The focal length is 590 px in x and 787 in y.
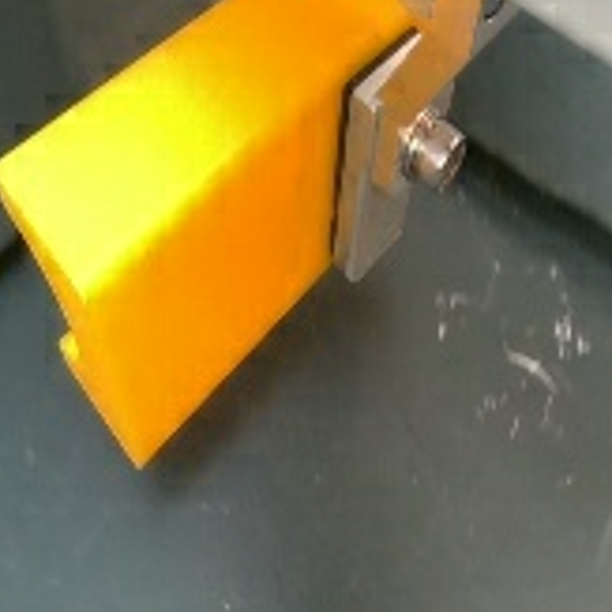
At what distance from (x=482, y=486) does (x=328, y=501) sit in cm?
3.9

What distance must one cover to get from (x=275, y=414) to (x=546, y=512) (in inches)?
2.73

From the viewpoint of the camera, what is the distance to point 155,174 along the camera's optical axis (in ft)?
0.334

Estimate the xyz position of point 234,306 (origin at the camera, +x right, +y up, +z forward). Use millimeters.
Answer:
(-16, 0, 127)

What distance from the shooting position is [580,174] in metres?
0.180

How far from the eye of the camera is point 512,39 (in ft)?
0.616

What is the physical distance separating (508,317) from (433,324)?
22mm

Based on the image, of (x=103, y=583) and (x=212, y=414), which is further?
(x=212, y=414)

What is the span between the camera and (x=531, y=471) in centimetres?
15.2

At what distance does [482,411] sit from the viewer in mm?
159

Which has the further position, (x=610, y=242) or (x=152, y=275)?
(x=610, y=242)

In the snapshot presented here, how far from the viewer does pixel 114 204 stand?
0.098 metres

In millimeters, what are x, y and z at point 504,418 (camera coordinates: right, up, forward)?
(52, -22, 158)

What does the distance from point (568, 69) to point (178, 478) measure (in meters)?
0.145

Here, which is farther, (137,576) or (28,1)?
(28,1)

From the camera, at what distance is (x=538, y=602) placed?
13.6 centimetres

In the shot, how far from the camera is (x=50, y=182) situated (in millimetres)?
99

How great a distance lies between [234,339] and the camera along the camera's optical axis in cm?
13.4

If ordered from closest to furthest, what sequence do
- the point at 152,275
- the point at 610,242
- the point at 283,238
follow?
the point at 152,275, the point at 283,238, the point at 610,242

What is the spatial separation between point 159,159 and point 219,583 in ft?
0.245

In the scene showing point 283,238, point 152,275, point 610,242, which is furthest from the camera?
point 610,242

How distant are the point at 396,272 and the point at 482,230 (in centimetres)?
3.2

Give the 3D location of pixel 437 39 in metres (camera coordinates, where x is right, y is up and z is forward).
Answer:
(0.026, 0.040, 0.119)
